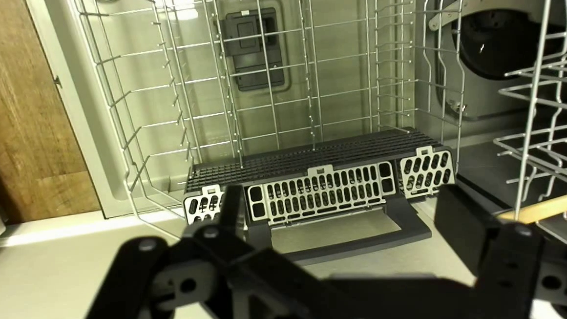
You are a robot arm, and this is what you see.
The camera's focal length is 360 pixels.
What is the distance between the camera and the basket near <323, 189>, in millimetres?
594 mm
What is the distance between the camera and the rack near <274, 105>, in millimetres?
740 mm
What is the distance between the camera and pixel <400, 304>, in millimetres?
87 mm
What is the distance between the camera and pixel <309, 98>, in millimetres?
721 mm
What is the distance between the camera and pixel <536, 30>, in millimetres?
772 mm
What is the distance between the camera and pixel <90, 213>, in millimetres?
946 mm
